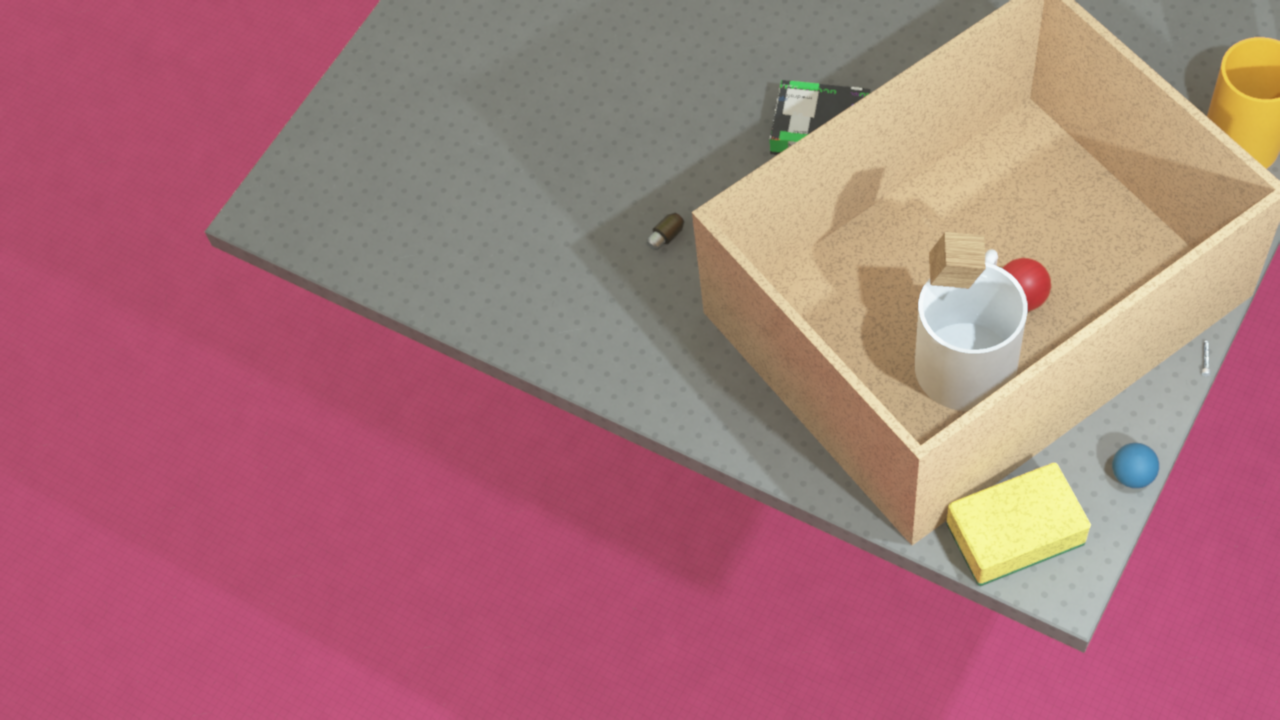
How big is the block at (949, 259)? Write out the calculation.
Real size ≈ 5.0 cm
Edges: (929, 258), (985, 263)
Apparent size = √((985 - 929)² + (263 - 258)²) = 56 px
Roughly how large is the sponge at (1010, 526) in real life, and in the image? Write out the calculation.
Real size ≈ 10.7 cm
Edges: (958, 547), (1076, 500)
Apparent size = √((1076 - 958)² + (547 - 500)²) = 127 px
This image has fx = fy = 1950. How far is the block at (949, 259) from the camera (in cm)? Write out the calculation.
Depth = focal length × real size / apparent size = 1950 × 5.0 / 56 = 174.1 cm
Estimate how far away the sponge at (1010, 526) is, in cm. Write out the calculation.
Depth = focal length × real size / apparent size = 1950 × 10.7 / 127 = 164.3 cm
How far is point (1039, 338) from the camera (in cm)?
176.5
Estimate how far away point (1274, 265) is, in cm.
282.4
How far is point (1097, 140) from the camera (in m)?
1.830
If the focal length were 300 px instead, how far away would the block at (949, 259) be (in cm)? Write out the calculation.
Depth = focal length × real size / apparent size = 300 × 5.0 / 56 = 26.8 cm
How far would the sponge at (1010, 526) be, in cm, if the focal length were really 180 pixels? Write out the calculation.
Depth = focal length × real size / apparent size = 180 × 10.7 / 127 = 15.2 cm
